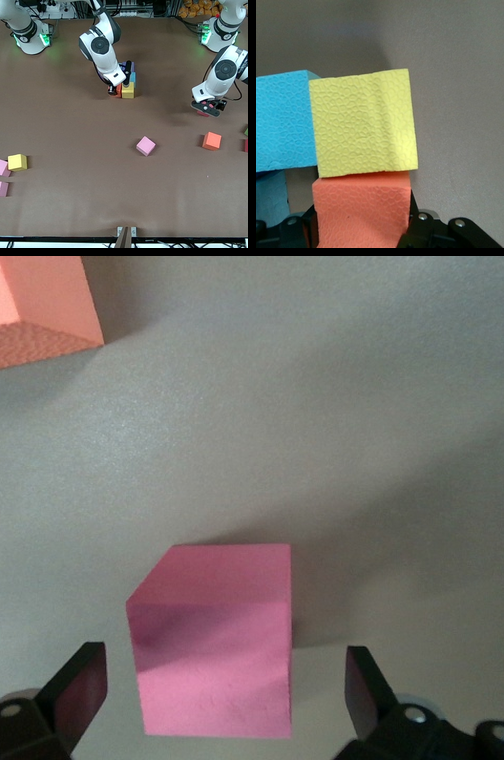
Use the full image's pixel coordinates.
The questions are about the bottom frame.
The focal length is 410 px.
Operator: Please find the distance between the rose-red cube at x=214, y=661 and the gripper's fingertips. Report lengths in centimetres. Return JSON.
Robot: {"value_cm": 1.5}
